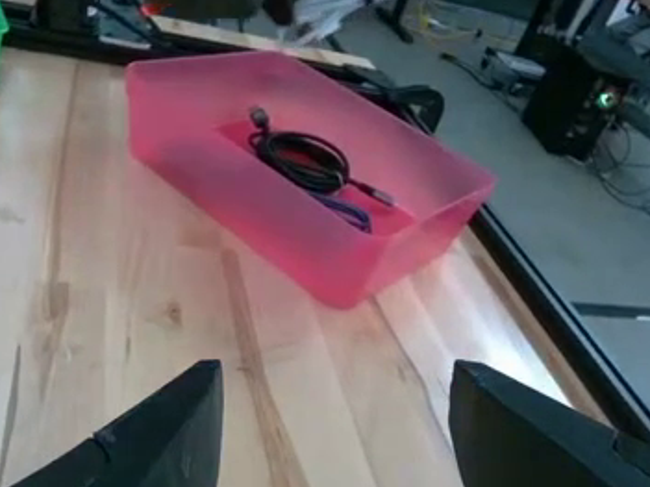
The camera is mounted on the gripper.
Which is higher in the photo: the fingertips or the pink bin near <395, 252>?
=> The pink bin near <395, 252>.
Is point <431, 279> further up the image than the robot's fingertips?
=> Yes.
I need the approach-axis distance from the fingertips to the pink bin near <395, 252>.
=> About 27.4 cm.
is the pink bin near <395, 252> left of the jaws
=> No.
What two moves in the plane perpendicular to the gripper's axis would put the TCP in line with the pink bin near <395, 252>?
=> 5.5 cm to the right, 6.0 cm down.
